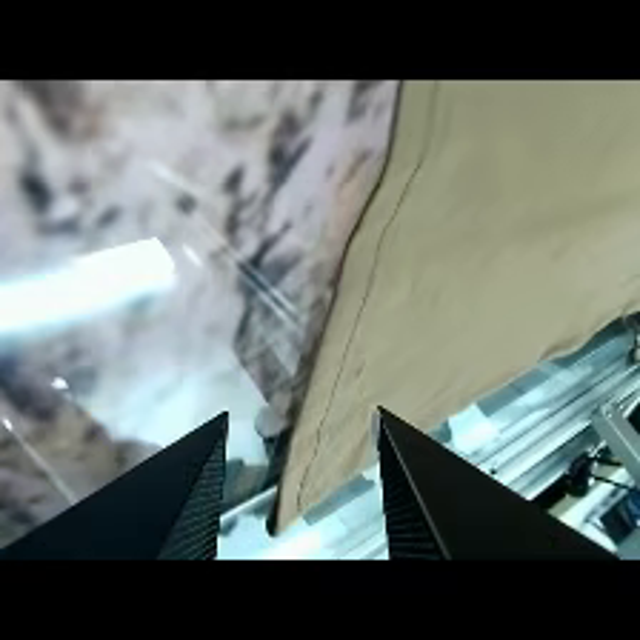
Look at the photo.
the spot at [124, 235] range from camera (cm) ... 15
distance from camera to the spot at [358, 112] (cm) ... 16
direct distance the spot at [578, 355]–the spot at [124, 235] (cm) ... 39
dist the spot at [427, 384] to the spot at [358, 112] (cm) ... 18
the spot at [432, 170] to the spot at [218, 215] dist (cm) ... 7
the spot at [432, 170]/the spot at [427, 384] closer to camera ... spot at [432, 170]
